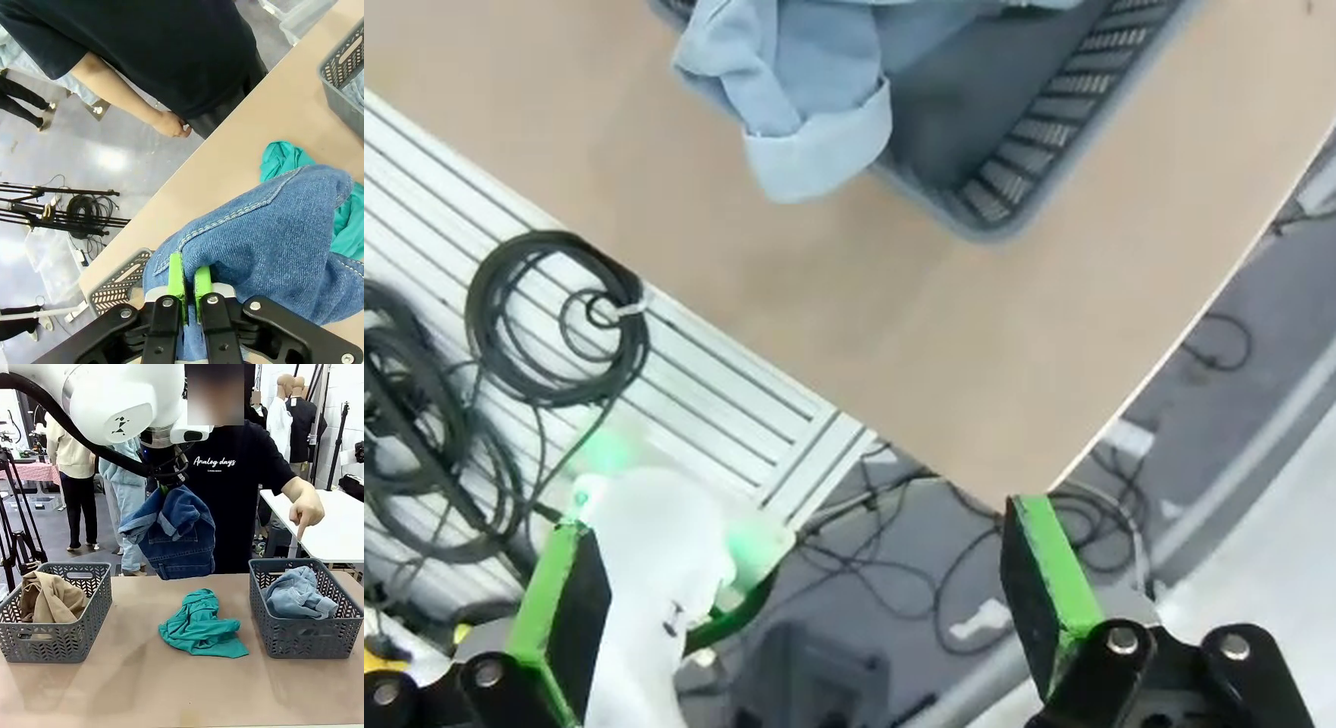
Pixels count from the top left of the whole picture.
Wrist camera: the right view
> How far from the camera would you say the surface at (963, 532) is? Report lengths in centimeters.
From the viewpoint of this photo, the surface at (963, 532) is 158.4 centimeters away.
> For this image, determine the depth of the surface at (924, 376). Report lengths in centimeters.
From the lens, the surface at (924, 376) is about 49.9 centimeters away.
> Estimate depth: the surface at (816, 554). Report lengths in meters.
In camera coordinates, the surface at (816, 554) has a depth of 1.604 meters.
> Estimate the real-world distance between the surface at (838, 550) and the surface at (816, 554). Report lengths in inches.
The vector from the surface at (838, 550) to the surface at (816, 554) has a length of 2.0 inches.
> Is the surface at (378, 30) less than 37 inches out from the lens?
Yes
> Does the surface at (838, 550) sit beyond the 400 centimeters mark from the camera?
No
